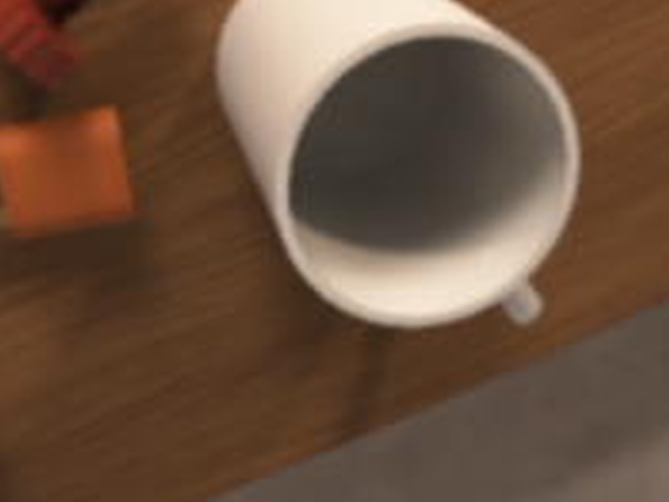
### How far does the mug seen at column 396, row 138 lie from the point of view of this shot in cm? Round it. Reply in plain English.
Roughly 38 cm from the viewpoint.

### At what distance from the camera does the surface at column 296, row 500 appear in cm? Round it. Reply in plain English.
Depth: 89 cm.

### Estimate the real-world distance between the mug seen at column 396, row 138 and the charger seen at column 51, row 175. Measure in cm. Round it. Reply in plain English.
Roughly 12 cm in a straight line.

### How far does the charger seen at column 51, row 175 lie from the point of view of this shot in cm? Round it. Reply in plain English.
The camera is 34 cm from the charger seen at column 51, row 175.

